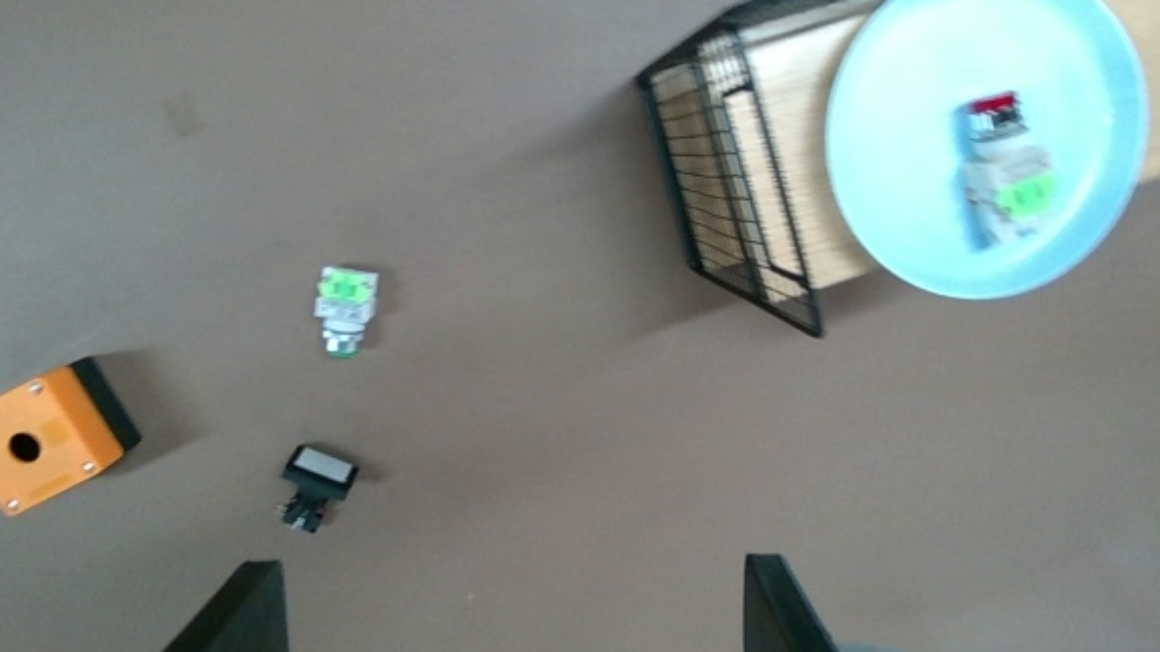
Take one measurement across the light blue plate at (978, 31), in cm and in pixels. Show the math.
Actual span ≈ 18.5 cm
Edges: (827, 129), (1146, 129)
Span in pixels = 1146 - 827 = 319 px
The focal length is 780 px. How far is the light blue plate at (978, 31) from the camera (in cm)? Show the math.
Distance = focal length * actual span / span in pixels = 780 * 18.5 / 319 = 45.2 cm
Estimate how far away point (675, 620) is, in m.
0.65
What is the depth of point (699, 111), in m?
0.47
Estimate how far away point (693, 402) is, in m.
0.62
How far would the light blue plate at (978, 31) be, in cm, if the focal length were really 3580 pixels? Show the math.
Distance = focal length * actual span / span in pixels = 3580 * 18.5 / 319 = 207.6 cm
